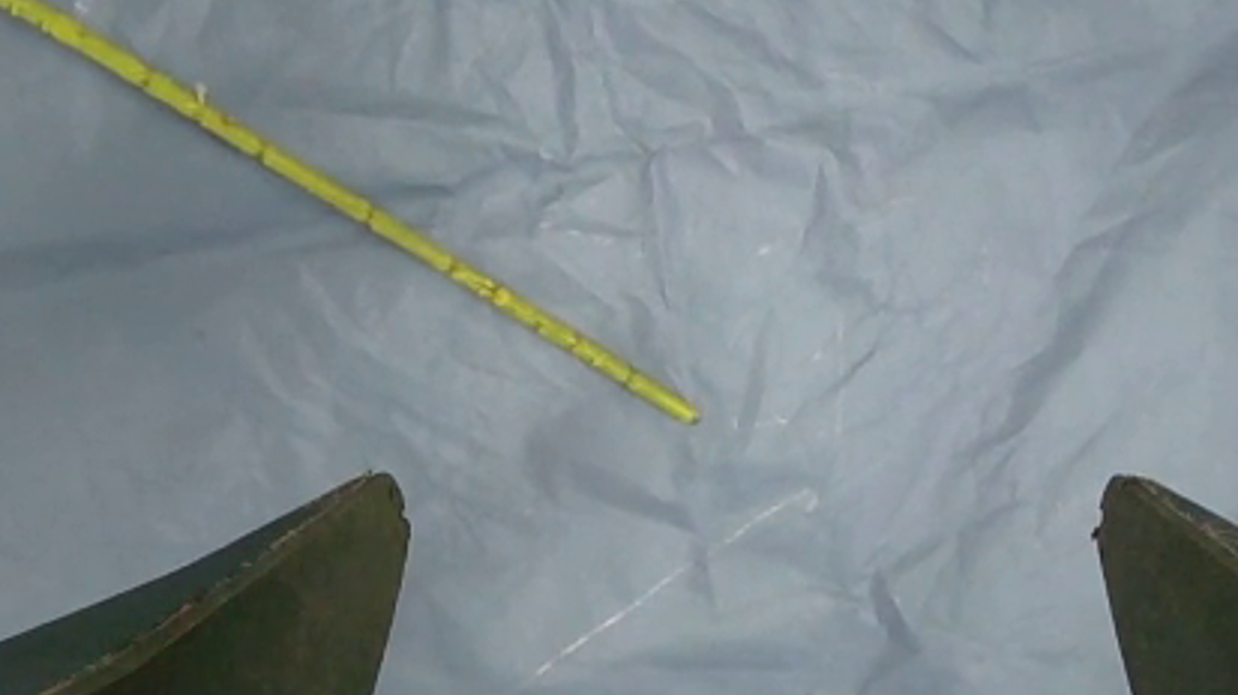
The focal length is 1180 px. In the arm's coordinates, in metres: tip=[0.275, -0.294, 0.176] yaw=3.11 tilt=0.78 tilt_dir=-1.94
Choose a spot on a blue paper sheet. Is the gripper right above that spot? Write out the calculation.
Blue paper sheet: at (939, 34)
Where the gripper would land: (558, 337)
Offset right in the image ~ 0.104 m
Offset up in the image ~ 0.078 m
Image right, in the arm's axes = (cos(yaw), sin(yaw)) = (cos(3.11), sin(3.11)) = (-1.000, 0.032)
Image up, in the arm's axes = (-sin(yaw), cos(yaw)) = (-0.032, -1.000)
Move = offset right * image right + offset up * image up = 0.104 * (-1.000, 0.032) + 0.078 * (-0.032, -1.000) = (-0.106, -0.075) m
New position = tip + move = (0.275, -0.294) + (-0.106, -0.075) = (0.169, -0.369) m
Distance to move = sqrt((-0.106)**2 + (-0.075)**2) = 0.130 m
Lined up (within 0.02 m)? 0.130 >= 0.02, so no
